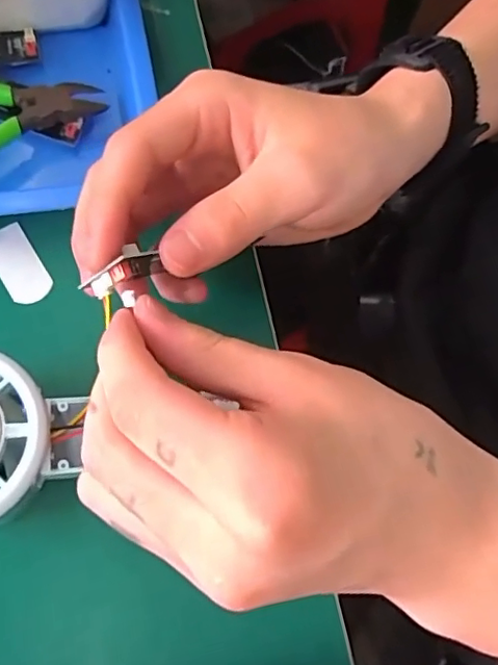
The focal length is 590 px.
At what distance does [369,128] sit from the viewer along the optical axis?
222 mm

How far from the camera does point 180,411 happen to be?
154 mm

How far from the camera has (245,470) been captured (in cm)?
14.6

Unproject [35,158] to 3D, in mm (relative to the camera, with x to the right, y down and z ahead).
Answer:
(-109, -89, 282)

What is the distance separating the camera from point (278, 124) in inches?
8.10

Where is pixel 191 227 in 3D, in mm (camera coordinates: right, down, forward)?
(-20, -36, 192)

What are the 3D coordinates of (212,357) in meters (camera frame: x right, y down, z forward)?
(-0.013, 0.006, 0.182)

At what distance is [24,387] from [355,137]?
5.72 inches

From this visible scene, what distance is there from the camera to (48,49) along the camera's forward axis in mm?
287

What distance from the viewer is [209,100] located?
0.20 meters

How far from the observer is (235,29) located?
2.095ft

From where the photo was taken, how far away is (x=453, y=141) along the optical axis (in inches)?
10.31

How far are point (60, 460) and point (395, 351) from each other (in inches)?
10.31

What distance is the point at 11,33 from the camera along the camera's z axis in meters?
0.28

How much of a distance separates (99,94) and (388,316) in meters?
0.24
